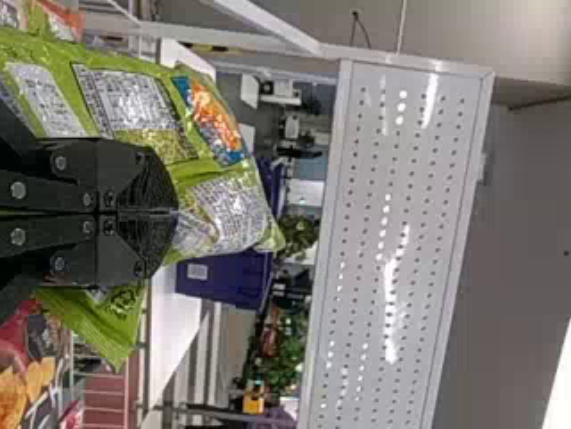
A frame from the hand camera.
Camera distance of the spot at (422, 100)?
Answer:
It's about 18.4 in away.
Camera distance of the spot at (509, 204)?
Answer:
It's about 101.4 in away.
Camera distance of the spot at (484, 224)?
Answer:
It's about 114.0 in away.
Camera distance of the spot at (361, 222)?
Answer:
It's about 19.7 in away.
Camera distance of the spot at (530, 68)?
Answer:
It's about 76.3 in away.
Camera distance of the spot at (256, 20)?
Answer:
It's about 14.5 in away.
